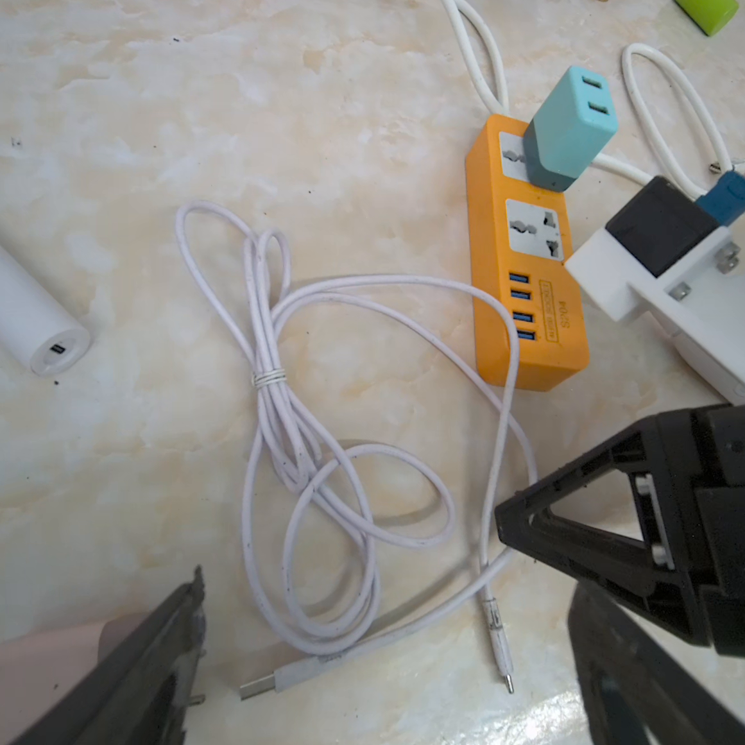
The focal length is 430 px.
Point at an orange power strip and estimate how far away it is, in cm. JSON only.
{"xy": [517, 214], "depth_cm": 24.2}
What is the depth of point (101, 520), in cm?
16.8
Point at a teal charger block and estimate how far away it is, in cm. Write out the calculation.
Pixel: (572, 128)
Opposite edges: (539, 109), (598, 152)
Apparent size = √((598 - 539)² + (152 - 109)²) = 73 px
Physical size ≈ 4.1 cm
Distance = focal length · physical size / apparent size = 430 · 4.1 / 73 = 24.2 cm
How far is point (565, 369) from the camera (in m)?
0.216
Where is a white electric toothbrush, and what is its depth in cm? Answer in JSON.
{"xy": [46, 339], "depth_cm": 16.5}
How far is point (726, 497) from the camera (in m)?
0.112
